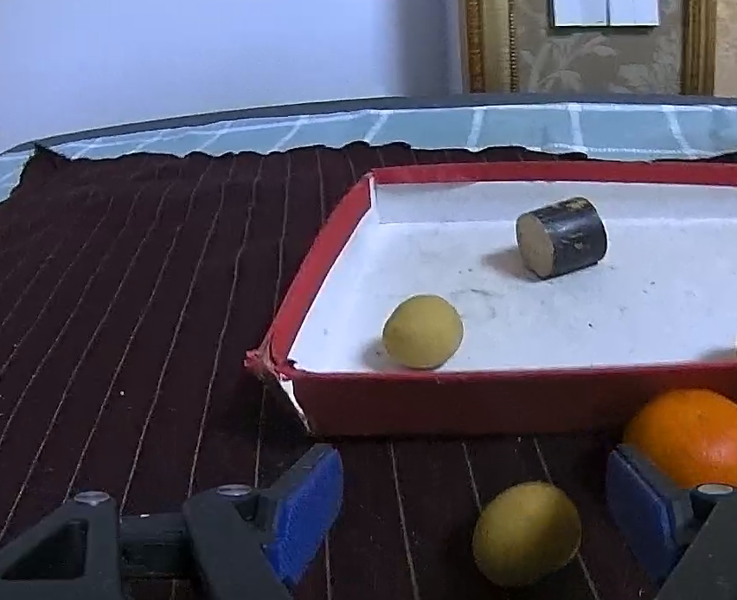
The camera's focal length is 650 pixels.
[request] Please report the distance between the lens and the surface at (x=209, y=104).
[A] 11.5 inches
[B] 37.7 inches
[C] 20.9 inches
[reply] [B]
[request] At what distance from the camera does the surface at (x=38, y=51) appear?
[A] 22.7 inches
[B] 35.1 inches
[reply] [B]
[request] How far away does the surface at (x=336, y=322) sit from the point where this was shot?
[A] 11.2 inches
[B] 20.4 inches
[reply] [A]
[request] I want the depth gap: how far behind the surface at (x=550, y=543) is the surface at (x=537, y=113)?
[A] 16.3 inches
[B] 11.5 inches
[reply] [A]
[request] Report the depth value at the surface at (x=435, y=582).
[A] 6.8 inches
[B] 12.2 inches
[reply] [A]
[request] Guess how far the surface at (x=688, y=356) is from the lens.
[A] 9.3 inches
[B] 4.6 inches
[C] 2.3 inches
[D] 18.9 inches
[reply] [A]
